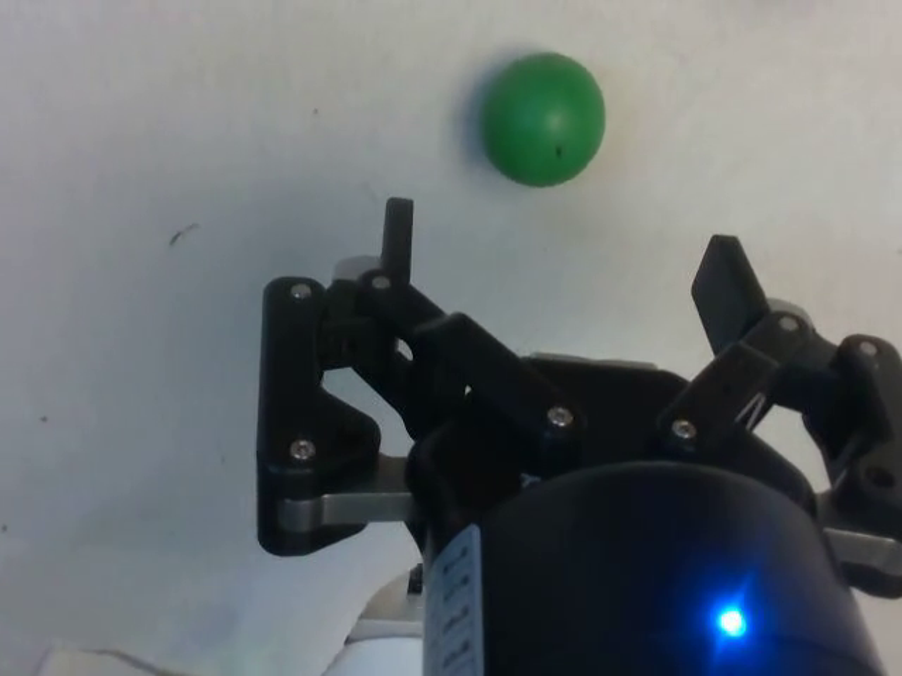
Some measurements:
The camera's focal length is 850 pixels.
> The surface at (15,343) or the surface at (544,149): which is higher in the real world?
surface at (544,149)
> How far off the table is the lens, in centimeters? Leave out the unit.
31
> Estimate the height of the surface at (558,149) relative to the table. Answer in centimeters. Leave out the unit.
4
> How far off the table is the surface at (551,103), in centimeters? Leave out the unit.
4
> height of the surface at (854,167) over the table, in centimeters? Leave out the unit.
0
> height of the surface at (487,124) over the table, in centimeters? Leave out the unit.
3
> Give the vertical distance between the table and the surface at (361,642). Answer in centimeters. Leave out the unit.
2
